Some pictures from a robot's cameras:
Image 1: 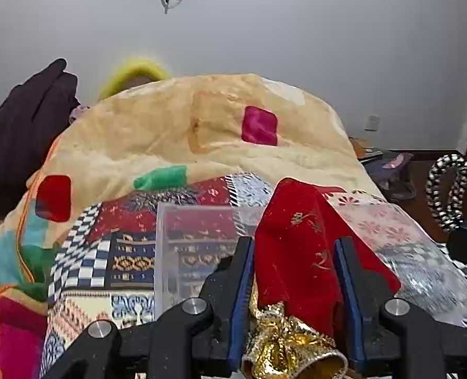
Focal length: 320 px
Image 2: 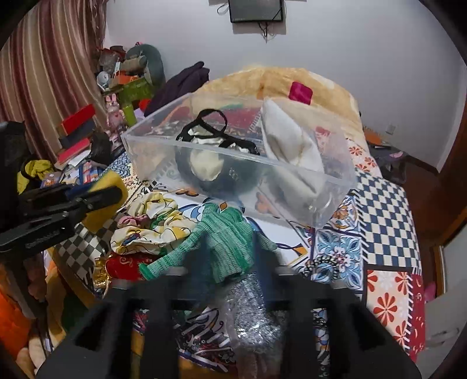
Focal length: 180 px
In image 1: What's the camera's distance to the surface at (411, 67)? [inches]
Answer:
It's 61.6 in away.
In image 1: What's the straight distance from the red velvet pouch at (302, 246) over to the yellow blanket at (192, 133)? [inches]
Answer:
It's about 23.0 in.
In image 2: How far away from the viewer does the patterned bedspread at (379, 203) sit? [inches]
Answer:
Depth: 7.8 in.
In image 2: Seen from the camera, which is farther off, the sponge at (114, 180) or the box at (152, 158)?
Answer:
The farther one is the box.
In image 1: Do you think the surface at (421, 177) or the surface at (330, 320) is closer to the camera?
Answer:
The surface at (330, 320) is nearer the lens.
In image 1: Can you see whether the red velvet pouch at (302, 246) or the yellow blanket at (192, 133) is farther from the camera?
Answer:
It would be the yellow blanket.
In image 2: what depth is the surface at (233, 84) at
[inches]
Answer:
It's 25.2 in away.
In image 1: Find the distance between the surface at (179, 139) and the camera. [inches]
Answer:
Looks like 26.2 in.
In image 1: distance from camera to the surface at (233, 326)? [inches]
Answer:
Somewhere near 3.1 in.
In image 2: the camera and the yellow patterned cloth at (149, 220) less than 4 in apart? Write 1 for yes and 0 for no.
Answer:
0
